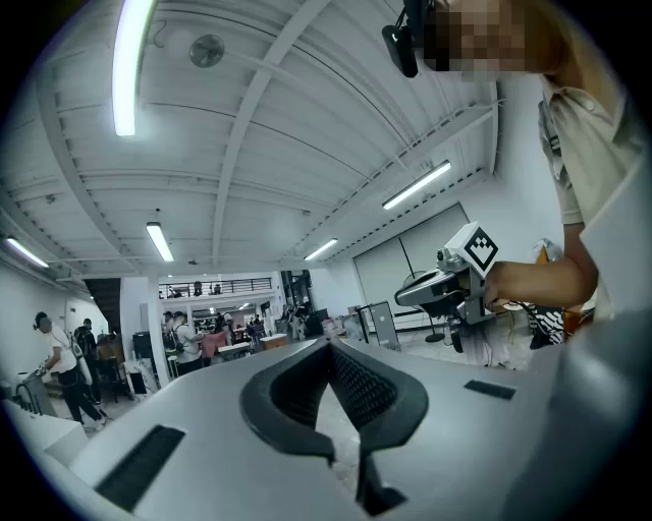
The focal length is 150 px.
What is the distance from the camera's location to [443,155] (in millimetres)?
1736

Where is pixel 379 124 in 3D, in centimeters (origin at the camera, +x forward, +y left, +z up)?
(126.9, -60.0, 147.1)

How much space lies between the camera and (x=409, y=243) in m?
3.664

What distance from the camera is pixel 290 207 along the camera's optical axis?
7.691 ft

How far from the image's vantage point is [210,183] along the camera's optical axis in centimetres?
144.3

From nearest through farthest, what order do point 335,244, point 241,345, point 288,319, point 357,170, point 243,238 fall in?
point 357,170 → point 243,238 → point 241,345 → point 335,244 → point 288,319

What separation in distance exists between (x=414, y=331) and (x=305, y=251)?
356.2 cm

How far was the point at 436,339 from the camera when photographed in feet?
7.530

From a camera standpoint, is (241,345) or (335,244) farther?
(335,244)

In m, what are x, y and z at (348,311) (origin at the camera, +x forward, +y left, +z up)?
(4.800, -0.818, -1.670)

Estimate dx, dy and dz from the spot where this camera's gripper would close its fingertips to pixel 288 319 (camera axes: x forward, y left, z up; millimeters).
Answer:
(5063, 1249, -2025)

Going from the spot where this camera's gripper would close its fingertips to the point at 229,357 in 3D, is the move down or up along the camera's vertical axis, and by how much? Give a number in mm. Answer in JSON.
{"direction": "down", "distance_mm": 2389}

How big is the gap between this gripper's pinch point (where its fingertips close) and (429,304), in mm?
233

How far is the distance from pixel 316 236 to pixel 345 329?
2920 millimetres

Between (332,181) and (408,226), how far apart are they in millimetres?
2545

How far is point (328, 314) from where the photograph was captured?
5.481m

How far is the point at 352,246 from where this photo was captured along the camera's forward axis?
15.816 feet

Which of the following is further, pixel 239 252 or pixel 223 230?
pixel 239 252

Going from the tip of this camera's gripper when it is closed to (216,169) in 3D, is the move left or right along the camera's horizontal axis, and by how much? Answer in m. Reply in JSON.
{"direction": "left", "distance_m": 1.167}

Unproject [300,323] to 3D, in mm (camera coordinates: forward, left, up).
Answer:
(5097, 829, -2187)

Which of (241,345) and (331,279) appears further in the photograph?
(331,279)

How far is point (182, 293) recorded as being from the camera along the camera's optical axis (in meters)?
5.163

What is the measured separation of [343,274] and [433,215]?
3.153 m

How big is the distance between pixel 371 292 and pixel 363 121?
420.5cm

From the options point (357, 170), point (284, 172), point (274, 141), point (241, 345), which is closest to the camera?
point (274, 141)

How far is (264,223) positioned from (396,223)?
127.31 inches

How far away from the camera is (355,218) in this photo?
10.545 ft
